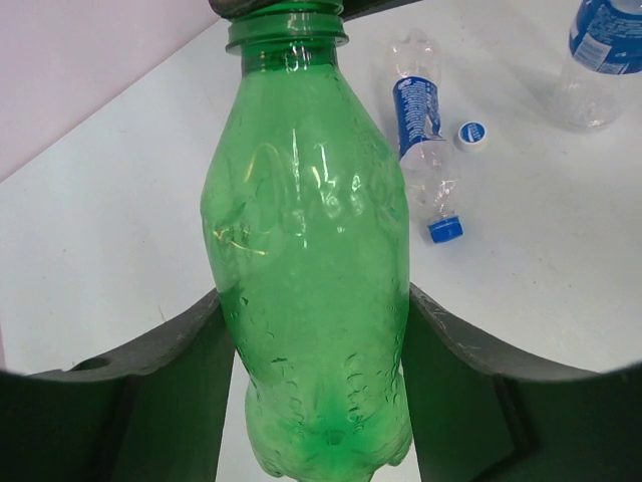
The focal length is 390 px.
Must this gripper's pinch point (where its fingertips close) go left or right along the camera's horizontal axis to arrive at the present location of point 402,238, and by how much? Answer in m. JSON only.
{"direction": "right", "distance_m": 0.025}

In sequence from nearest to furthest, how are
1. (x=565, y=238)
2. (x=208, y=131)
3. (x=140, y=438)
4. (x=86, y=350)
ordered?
1. (x=140, y=438)
2. (x=565, y=238)
3. (x=86, y=350)
4. (x=208, y=131)

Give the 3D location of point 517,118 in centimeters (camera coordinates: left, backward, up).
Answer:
(-20.7, -41.8, 13.4)

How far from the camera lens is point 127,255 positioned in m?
0.528

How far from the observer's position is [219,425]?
0.385 ft

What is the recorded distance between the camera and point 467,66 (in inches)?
17.98

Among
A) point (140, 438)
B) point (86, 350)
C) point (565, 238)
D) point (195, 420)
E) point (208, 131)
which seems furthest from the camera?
point (208, 131)

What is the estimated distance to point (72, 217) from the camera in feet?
1.914

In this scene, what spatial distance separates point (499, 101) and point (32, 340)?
0.669 metres

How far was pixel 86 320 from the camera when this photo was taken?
51.4cm

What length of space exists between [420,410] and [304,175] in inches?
2.94

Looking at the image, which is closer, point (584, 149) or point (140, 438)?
point (140, 438)

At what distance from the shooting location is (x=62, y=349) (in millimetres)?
511

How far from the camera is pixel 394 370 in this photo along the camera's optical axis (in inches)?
5.04

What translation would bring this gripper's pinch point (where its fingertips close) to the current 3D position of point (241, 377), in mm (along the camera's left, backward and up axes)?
(89, -276, -127)

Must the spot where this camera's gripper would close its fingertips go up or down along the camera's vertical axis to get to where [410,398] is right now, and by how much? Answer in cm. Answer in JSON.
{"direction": "down", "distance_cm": 3.1}

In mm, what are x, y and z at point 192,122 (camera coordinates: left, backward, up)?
(192, -567, 177)

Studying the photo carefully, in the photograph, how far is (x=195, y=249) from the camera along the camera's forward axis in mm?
496

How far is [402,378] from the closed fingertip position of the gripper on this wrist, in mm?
43

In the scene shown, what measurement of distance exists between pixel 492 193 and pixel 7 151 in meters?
0.730

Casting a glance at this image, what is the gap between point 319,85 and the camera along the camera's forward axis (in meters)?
0.099

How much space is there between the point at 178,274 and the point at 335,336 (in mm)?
426

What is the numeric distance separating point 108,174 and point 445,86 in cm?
49.2

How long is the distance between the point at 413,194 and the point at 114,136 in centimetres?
47.7

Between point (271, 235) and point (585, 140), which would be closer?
point (271, 235)

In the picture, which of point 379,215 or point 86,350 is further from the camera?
point 86,350

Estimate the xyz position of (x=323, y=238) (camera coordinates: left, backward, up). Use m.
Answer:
(0.000, -0.098, 0.001)
